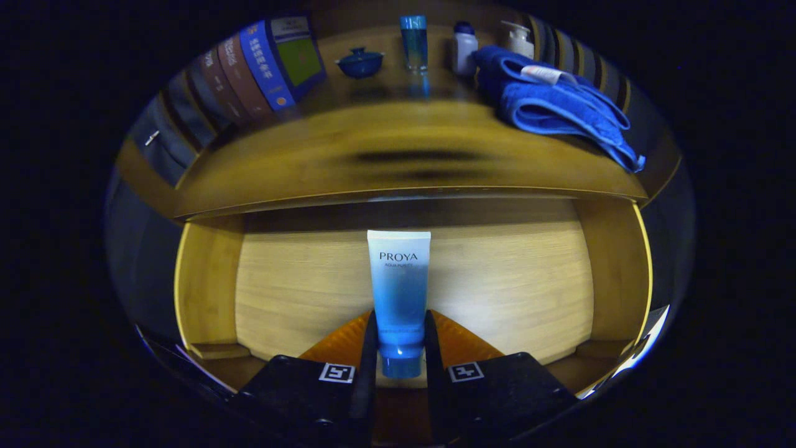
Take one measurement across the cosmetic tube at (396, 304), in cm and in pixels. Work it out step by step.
Real size ≈ 3.2 cm
Endpoints: (374, 304), (427, 305)
Apparent size = √((427 - 374)² + (305 - 304)²) = 53 px
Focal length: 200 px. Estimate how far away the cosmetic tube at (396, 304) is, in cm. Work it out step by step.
Depth = focal length · real size / apparent size = 200 · 3.2 / 53 = 12.1 cm
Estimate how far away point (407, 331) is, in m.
0.114
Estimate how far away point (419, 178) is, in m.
0.108
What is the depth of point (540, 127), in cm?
11.1
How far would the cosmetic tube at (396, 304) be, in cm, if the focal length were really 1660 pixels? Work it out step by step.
Depth = focal length · real size / apparent size = 1660 · 3.2 / 53 = 100.2 cm
